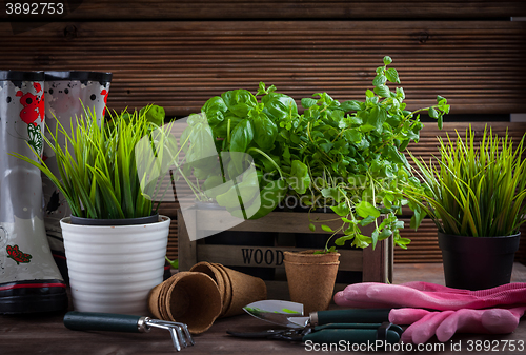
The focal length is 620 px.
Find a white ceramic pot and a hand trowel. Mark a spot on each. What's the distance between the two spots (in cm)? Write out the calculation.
White ceramic pot: at (115, 264), depth ≈ 82.1 cm
Hand trowel: at (315, 318), depth ≈ 78.1 cm
Gap across the image ≈ 26.7 cm
Depth gap = 82.1 − 78.1 = 4.0 cm
Distance = √(gap across the image² + depth gap²) = √(26.7² + 4.0²) = 27.0 cm
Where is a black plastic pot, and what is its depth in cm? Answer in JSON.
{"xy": [115, 220], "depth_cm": 82.9}
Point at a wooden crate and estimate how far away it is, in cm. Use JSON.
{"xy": [275, 255], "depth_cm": 93.4}
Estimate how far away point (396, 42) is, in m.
1.25
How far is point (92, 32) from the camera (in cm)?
124.0
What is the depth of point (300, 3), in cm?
124.6
